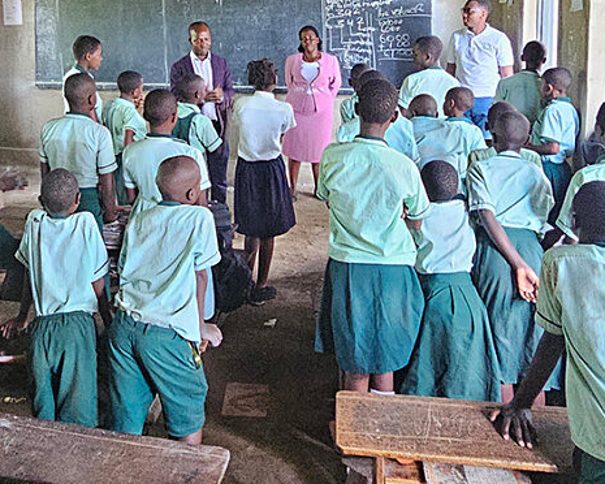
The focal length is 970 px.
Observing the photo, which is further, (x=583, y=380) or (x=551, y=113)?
(x=551, y=113)

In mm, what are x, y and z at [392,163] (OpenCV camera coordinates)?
(288, -257, 3189)

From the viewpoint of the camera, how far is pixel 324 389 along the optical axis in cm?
416

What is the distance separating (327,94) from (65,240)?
414cm

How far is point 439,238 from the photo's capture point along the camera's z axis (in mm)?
3302

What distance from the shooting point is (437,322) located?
3354 mm

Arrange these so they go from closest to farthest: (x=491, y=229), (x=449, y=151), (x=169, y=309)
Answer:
1. (x=169, y=309)
2. (x=491, y=229)
3. (x=449, y=151)

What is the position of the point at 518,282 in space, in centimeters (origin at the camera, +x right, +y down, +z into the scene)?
(74, 14, 347)

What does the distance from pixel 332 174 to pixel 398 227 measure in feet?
0.91

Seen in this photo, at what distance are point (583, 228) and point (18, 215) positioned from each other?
3775 millimetres

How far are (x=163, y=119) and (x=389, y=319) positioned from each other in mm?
1291

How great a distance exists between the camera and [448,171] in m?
3.33

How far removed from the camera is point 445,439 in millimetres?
2619

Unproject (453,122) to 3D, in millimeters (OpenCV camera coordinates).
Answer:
(664, -530, 4376)

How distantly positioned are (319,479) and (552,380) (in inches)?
35.3

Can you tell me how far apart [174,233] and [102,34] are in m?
6.00

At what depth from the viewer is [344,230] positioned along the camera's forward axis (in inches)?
130

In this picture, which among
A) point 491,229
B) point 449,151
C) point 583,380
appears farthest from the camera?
point 449,151

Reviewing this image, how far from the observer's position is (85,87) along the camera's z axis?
168 inches

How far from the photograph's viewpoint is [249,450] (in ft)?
11.8

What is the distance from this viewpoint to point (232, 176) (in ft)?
28.4

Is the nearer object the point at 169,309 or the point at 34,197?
the point at 169,309
